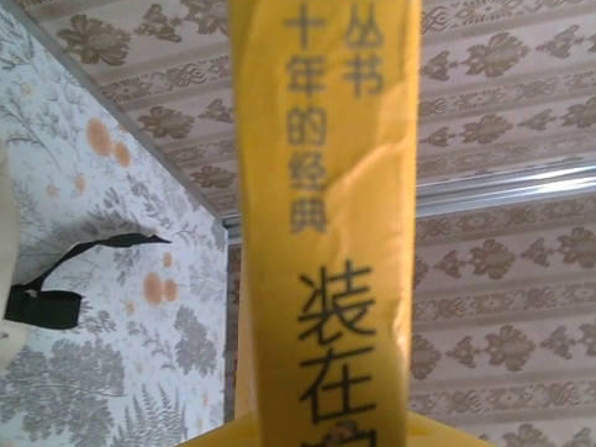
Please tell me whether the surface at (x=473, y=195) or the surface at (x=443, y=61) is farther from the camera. the surface at (x=473, y=195)
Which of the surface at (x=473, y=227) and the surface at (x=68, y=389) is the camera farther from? the surface at (x=473, y=227)
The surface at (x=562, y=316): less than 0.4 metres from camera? no
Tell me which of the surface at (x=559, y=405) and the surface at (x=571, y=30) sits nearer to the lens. the surface at (x=571, y=30)
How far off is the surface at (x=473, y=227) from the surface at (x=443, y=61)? approx. 0.321 metres
